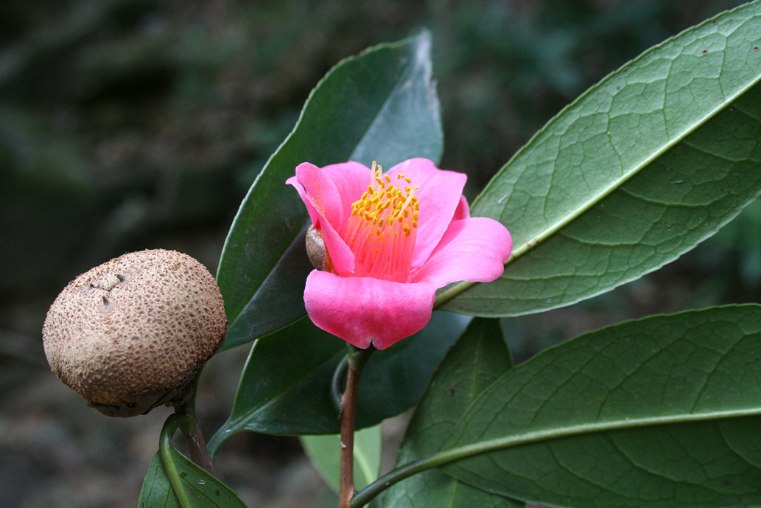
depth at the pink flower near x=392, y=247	194 millimetres
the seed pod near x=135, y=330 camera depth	158 millimetres
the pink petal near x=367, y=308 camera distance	158 millimetres
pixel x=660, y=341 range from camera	174 millimetres
